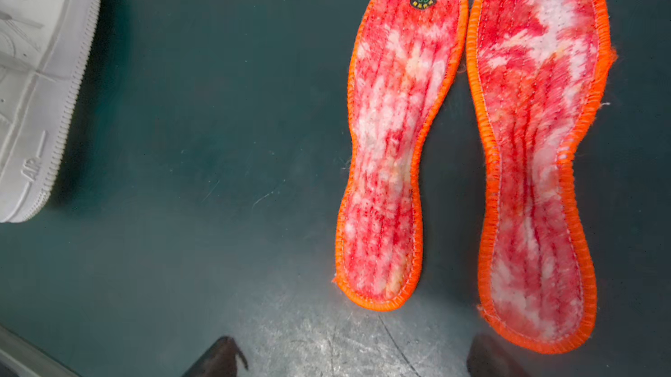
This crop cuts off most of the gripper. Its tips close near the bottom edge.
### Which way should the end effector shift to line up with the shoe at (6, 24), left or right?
left

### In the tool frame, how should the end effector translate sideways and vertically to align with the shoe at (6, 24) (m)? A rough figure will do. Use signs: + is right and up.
(-0.29, 0.09)

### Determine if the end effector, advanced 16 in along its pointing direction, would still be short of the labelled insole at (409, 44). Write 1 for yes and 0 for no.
0

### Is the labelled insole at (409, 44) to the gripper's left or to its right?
right

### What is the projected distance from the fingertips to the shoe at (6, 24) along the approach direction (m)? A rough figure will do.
0.22

